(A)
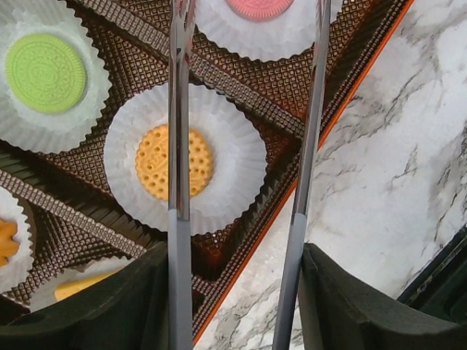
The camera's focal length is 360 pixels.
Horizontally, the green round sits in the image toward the left.
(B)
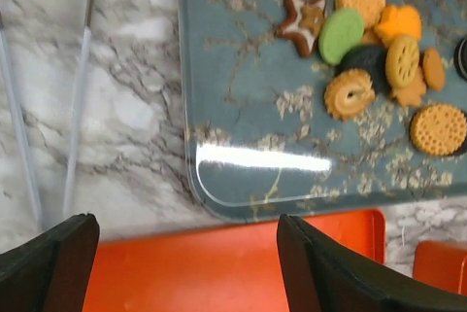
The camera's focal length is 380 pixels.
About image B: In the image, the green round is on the right.
